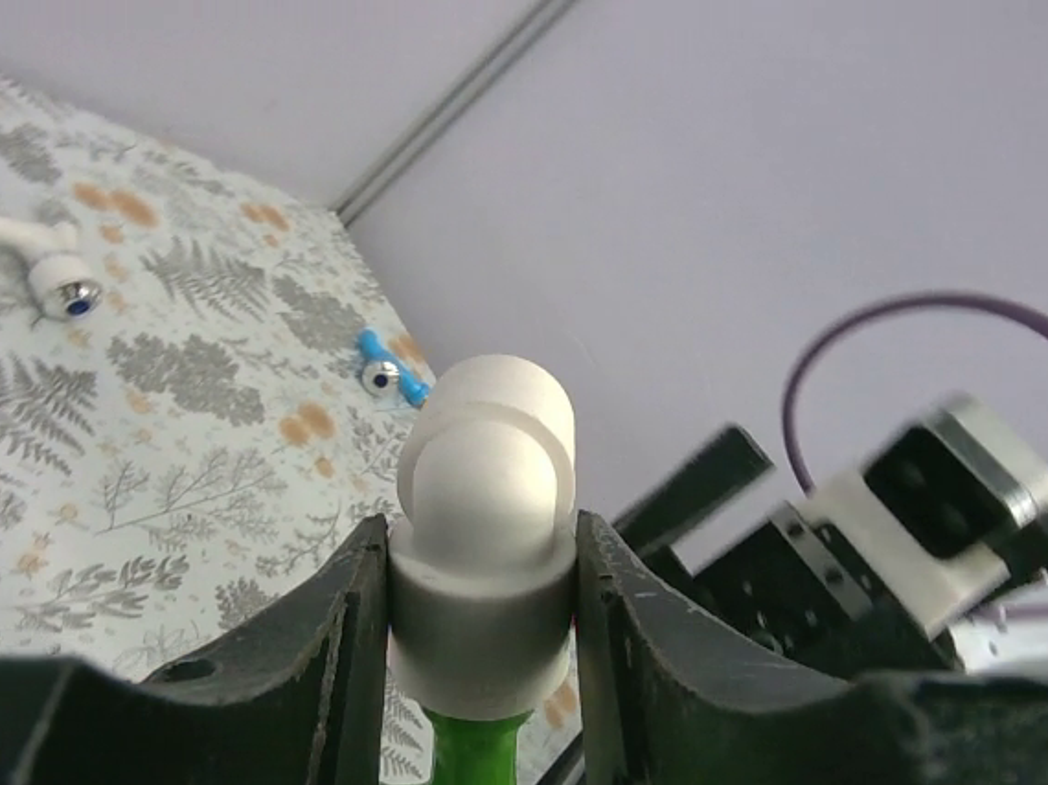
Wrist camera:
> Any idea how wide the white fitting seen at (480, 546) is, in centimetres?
3.4
